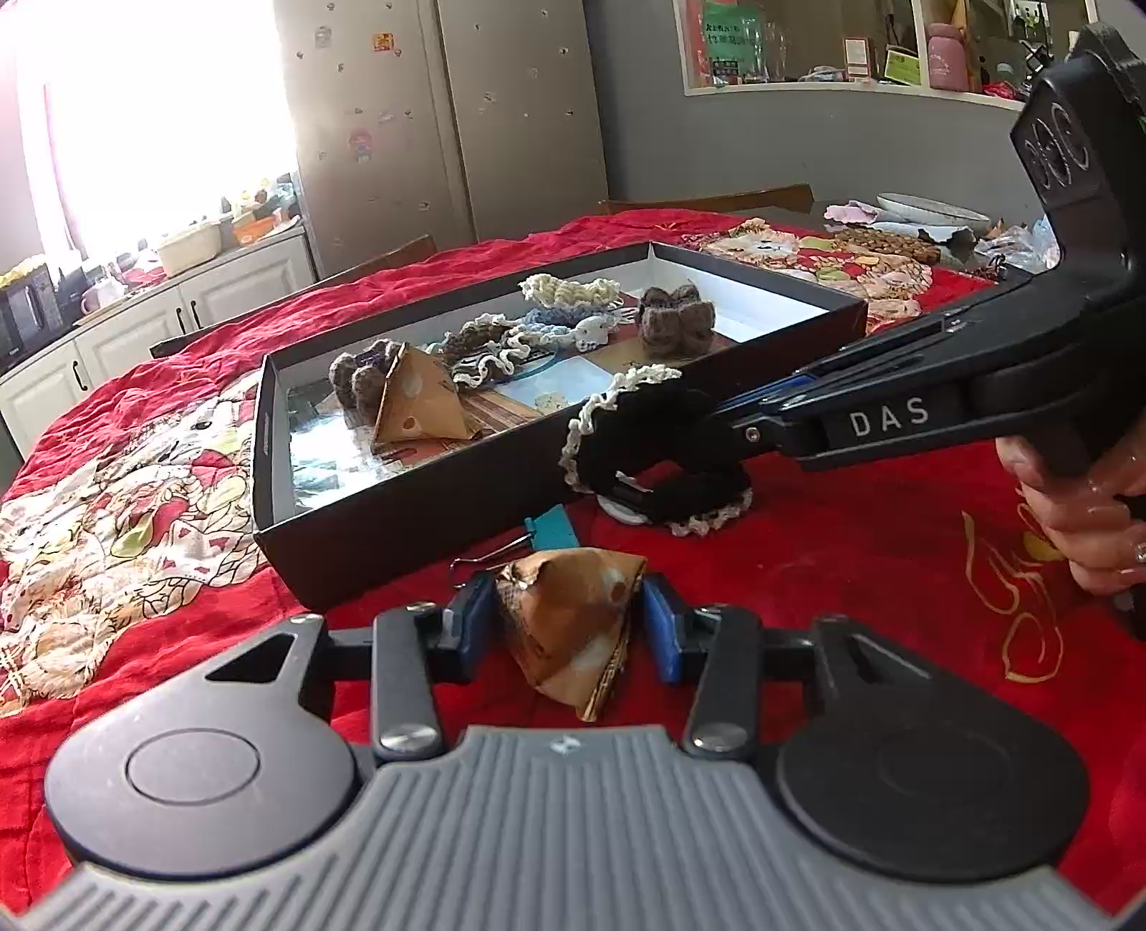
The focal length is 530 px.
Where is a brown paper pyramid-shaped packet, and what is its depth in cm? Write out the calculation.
Position in the image: (420, 395)
Endpoints: (411, 345), (424, 438)
Apparent size = √((424 - 411)² + (438 - 345)²) = 94 px
True size ≈ 4.4 cm
Distance = focal length · true size / apparent size = 530 · 4.4 / 94 = 24.8 cm
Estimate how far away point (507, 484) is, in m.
0.193
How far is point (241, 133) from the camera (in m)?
1.493
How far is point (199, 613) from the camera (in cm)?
17.7
